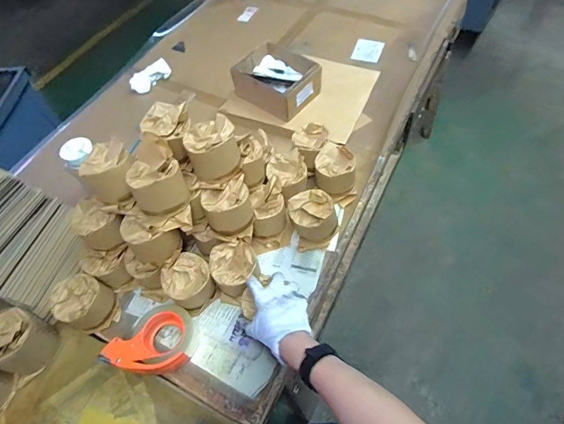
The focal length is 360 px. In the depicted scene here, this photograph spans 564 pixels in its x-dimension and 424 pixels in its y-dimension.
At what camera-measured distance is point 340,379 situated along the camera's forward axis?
473 millimetres

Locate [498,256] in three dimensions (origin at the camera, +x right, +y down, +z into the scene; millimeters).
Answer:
(1218, 250, 2024)

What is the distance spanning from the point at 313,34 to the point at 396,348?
4.123 ft

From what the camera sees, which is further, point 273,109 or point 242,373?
point 273,109

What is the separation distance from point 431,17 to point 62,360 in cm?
145.5

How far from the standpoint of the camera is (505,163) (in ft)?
7.820

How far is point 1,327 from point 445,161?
7.902 ft

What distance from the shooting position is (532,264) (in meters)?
2.003

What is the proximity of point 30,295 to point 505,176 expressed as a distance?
2588 mm

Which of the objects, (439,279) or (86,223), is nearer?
(86,223)

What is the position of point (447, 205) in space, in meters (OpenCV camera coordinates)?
(1.005, -0.040, 2.184)

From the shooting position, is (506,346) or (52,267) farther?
(506,346)

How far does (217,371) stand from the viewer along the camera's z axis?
69.0 cm

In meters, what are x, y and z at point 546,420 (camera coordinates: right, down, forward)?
(1.128, 0.889, 1.534)

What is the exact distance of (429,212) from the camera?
2.076 m

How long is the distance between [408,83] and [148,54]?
2.899 feet

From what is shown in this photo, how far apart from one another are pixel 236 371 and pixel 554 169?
2.473 meters

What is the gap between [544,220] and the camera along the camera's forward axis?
2165 mm

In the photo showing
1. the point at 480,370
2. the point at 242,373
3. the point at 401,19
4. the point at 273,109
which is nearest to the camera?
the point at 242,373

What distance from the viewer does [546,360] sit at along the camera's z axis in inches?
65.18

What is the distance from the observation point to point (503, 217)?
2223mm

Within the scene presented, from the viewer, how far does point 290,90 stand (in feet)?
3.060

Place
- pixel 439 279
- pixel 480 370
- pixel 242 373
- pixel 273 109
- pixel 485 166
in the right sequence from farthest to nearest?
pixel 485 166
pixel 439 279
pixel 480 370
pixel 273 109
pixel 242 373
